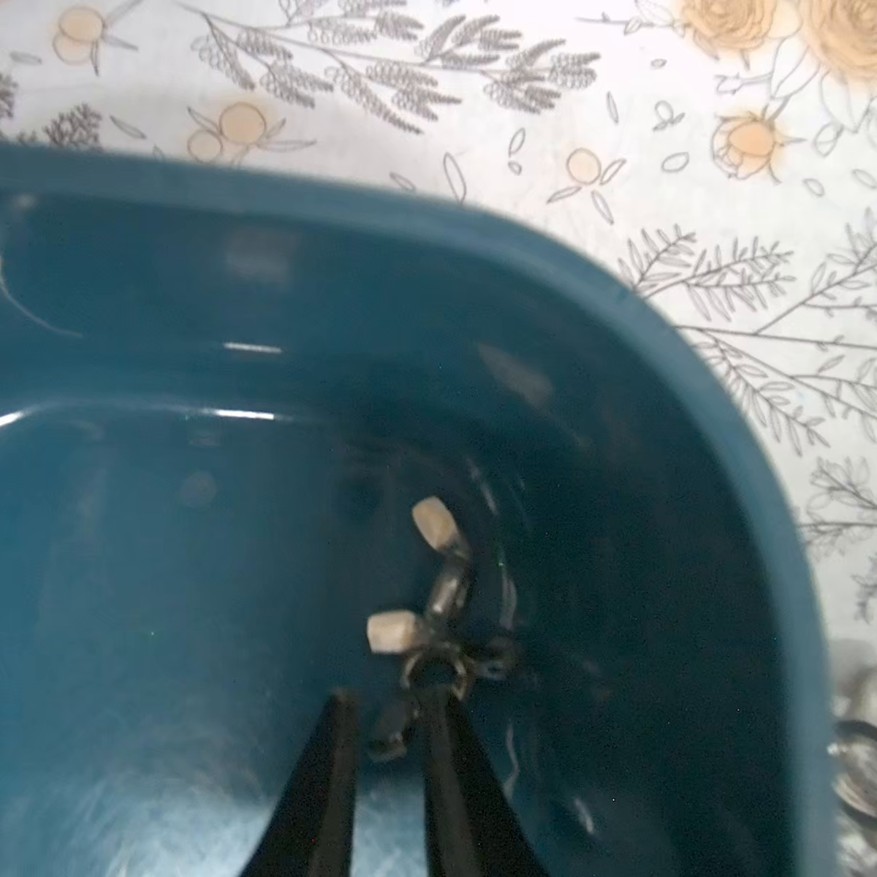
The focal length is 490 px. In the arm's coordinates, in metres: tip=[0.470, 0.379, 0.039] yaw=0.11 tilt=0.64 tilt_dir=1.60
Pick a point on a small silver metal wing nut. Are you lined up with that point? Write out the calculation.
Small silver metal wing nut: at (443, 588)
Spot straight below the gripper: (389, 698)
Offset right in the image ≈ 0.011 m
Offset up in the image ≈ 0.022 m
Image right, in the arm's axes = (cos(yaw), sin(yaw)) = (cos(0.11), sin(0.11)) = (0.994, 0.110)
Image up, in the arm's axes = (-sin(yaw), cos(yaw)) = (-0.110, 0.994)
Move = offset right × image right + offset up × image up = 0.011 × (0.994, 0.110) + 0.022 × (-0.110, 0.994) = (0.009, 0.023) m
Target = tip + move = (0.470, 0.379) + (0.009, 0.023) = (0.479, 0.402) m
Distance to move = √(0.009² + 0.023²) = 0.025 m
Lined up (within 0.02 m)? 0.025 ≥ 0.02, so no
